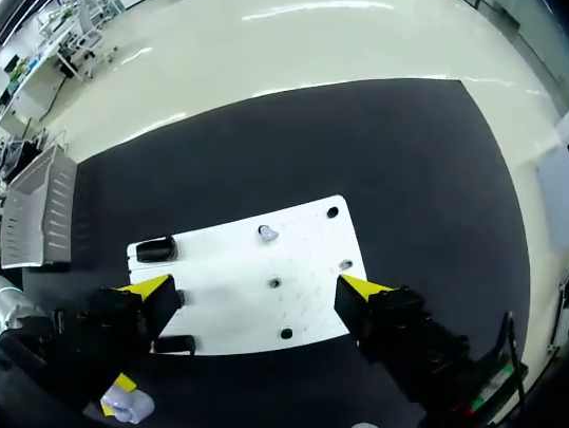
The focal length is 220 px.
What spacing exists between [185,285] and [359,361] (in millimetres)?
231

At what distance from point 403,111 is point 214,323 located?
400 mm

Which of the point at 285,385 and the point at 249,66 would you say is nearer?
the point at 285,385

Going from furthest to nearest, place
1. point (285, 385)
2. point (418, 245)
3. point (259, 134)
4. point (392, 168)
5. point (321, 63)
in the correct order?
point (321, 63), point (259, 134), point (392, 168), point (418, 245), point (285, 385)

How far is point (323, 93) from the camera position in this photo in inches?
12.04

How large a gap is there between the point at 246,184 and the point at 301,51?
157.3 centimetres

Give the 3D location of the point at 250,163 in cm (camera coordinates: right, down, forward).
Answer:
(-4.3, -6.6, 28.2)

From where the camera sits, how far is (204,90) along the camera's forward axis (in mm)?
1287

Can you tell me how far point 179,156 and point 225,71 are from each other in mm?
1413

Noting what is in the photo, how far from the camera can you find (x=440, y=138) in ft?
0.904

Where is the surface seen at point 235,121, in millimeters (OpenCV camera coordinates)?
(-69, -136, 301)

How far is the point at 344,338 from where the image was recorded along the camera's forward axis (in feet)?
0.733

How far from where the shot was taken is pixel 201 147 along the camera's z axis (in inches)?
11.57

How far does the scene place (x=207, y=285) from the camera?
0.792 ft

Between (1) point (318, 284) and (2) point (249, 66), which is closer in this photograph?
(1) point (318, 284)

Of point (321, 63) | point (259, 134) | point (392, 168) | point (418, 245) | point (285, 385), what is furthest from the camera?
point (321, 63)

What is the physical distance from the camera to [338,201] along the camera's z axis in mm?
256

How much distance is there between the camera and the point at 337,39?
1349 mm

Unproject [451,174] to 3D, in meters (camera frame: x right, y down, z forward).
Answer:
(0.250, -0.053, 0.261)

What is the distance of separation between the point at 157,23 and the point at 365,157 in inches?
125.96

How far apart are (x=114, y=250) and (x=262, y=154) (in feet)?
0.869

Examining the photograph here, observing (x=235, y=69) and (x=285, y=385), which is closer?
(x=285, y=385)

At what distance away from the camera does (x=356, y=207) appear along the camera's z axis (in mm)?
259
